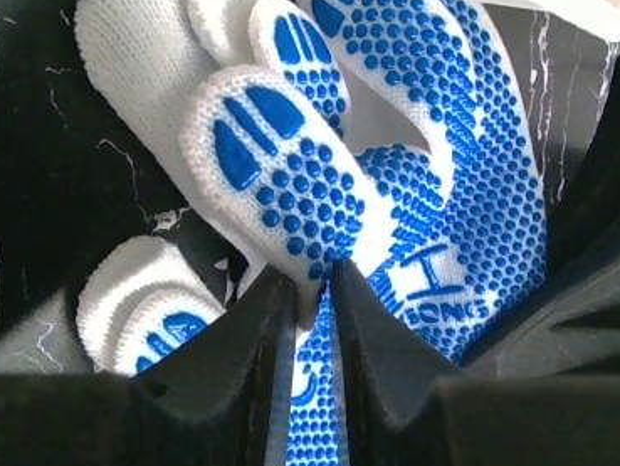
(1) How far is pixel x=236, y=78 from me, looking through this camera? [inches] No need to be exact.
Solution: 5 in.
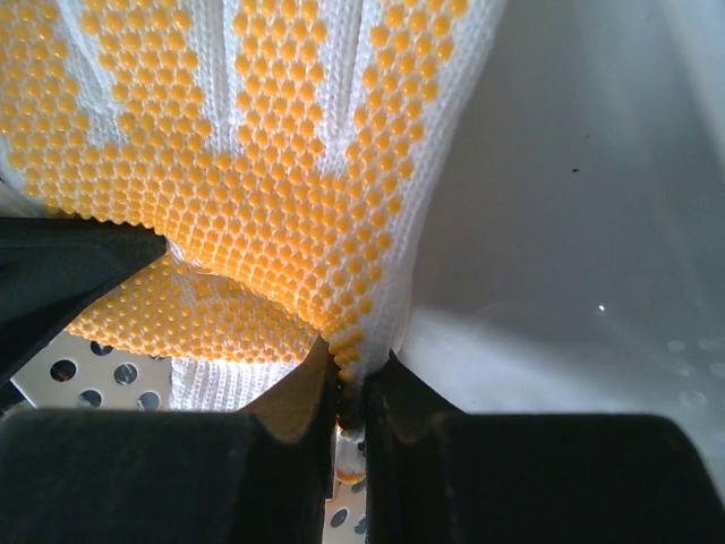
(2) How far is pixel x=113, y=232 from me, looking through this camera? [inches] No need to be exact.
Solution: 5 in.
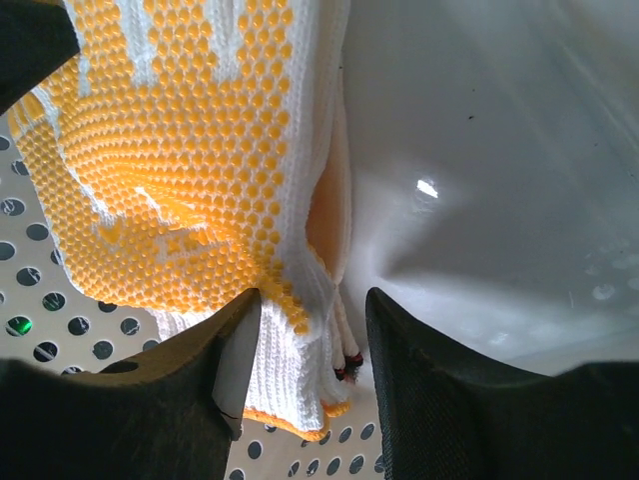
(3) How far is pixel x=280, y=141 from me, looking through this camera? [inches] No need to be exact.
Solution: 4 in.
